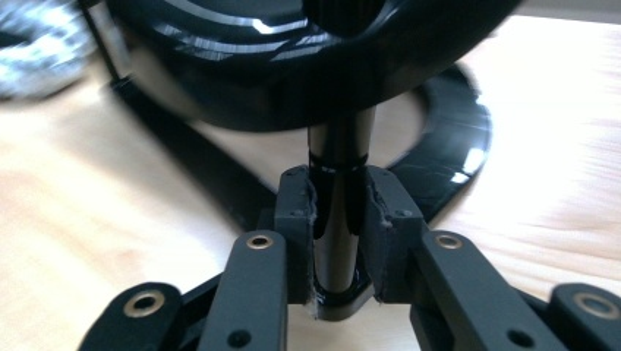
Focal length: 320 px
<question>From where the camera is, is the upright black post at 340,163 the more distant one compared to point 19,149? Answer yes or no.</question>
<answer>No</answer>
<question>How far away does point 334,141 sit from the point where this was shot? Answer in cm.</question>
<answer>Maybe 8.0cm.</answer>
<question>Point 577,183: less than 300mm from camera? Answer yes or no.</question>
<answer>Yes</answer>
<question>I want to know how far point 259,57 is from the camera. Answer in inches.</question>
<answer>It's about 2.4in away.</answer>
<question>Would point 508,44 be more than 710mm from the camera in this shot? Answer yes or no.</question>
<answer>No</answer>
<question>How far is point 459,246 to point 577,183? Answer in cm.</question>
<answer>Best guess: 16.4cm.</answer>
